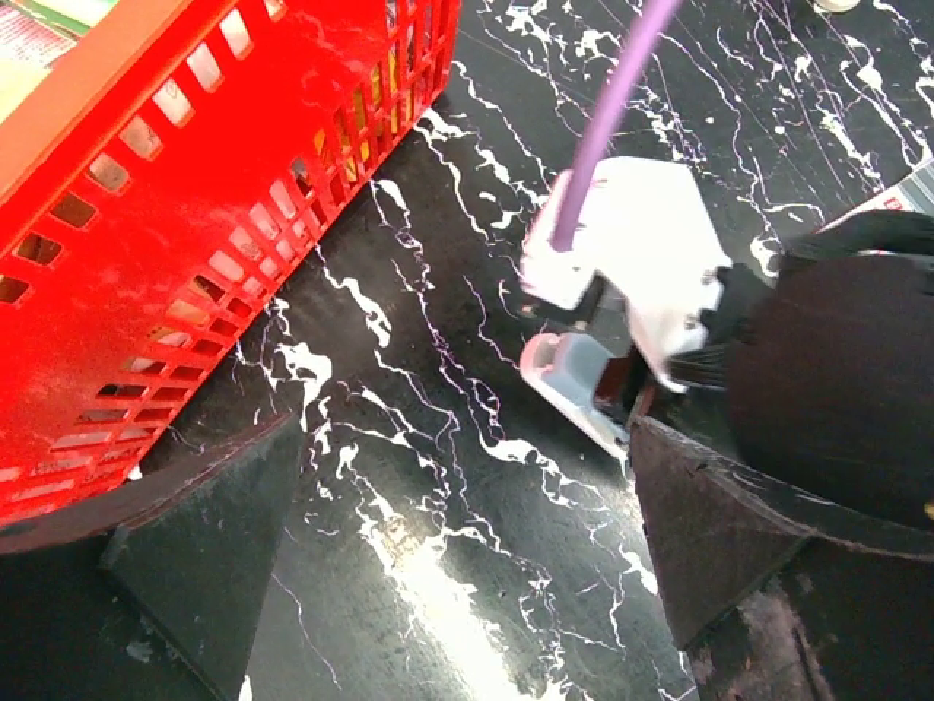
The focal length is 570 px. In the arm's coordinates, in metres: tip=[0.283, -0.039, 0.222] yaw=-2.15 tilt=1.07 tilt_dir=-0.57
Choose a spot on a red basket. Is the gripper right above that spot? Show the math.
Red basket: at (193, 146)
Where the gripper would land: (467, 456)
Offset right in the image ≈ -0.099 m
Offset up in the image ≈ 0.102 m
Image right, in the arm's axes = (cos(yaw), sin(yaw)) = (cos(-2.15), sin(-2.15)) = (-0.547, -0.837)
Image up, in the arm's axes = (-sin(yaw), cos(yaw)) = (0.837, -0.547)
Move = offset right · image right + offset up · image up = -0.099 · (-0.547, -0.837) + 0.102 · (0.837, -0.547) = (0.140, 0.027) m
Goal = tip + move = (0.283, -0.039) + (0.140, 0.027) = (0.423, -0.012) m
Distance to move = √(0.140² + 0.027²) = 0.143 m
Lined up (within 0.02 m)? 0.143 ≥ 0.02, so no
